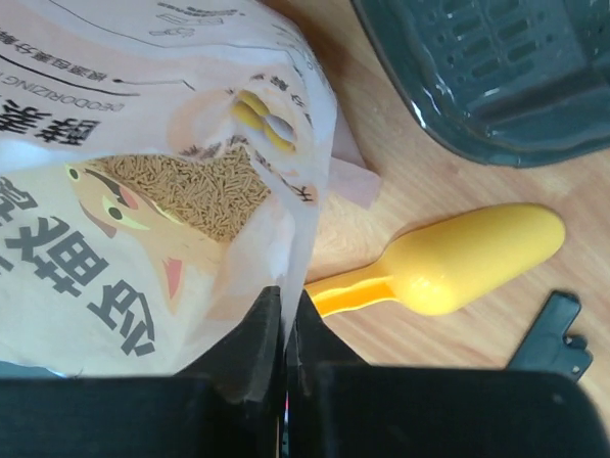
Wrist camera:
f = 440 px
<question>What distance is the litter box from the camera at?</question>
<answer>approximately 184 mm</answer>
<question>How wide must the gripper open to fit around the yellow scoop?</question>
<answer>approximately 57 mm</answer>
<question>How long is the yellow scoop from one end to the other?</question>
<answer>approximately 142 mm</answer>
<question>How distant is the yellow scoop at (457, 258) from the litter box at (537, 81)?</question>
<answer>approximately 122 mm</answer>
